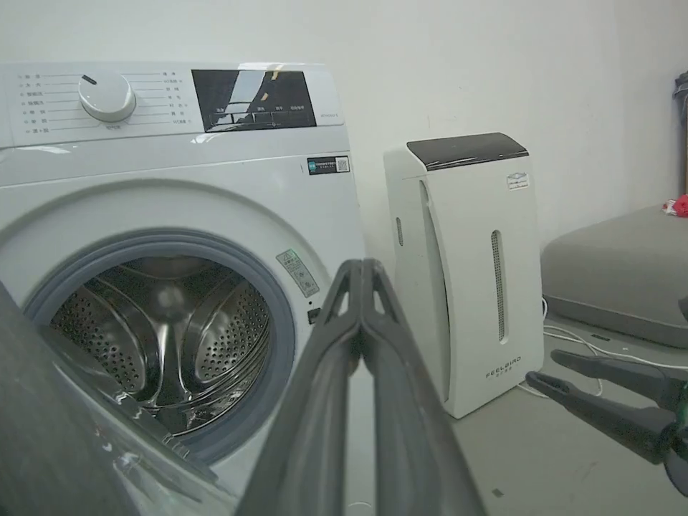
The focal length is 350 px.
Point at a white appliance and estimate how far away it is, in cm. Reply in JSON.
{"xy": [461, 198], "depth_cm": 86.7}
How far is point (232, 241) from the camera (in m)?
0.479
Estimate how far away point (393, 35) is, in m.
1.047
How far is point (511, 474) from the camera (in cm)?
76.1
